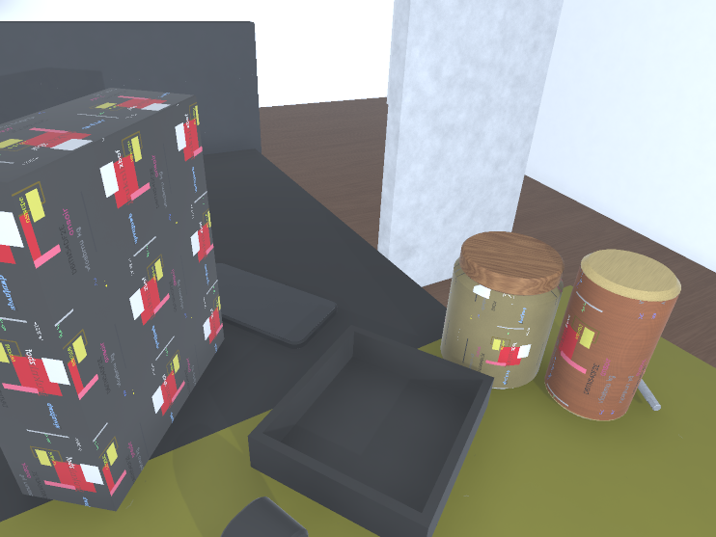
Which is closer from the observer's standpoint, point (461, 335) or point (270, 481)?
point (270, 481)

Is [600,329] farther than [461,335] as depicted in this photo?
No

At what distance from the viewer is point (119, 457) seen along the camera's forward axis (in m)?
0.307

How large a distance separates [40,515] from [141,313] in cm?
13.6

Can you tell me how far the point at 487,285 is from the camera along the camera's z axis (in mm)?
371

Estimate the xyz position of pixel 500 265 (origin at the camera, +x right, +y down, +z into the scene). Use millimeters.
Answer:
(107, -2, 374)

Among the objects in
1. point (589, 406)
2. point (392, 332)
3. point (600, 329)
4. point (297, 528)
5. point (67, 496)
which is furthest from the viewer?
point (392, 332)

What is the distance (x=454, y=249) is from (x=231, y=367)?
5.916 ft

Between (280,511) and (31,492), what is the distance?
165 millimetres

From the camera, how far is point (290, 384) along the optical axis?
0.412 meters

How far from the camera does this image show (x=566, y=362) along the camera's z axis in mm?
383

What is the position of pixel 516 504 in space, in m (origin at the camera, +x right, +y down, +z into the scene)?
(0.104, 0.154, 0.327)

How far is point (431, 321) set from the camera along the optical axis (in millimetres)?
494

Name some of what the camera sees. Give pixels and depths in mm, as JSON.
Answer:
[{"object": "can", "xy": [610, 333], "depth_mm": 347}, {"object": "box", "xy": [93, 287], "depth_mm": 261}, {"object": "jar", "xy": [502, 306], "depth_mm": 369}, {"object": "tray", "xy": [375, 435], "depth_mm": 367}]

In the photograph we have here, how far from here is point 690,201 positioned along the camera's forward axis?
95.58 inches

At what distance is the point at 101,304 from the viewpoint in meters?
0.270

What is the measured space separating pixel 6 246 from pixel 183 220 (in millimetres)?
139

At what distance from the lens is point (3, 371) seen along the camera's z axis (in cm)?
26.0
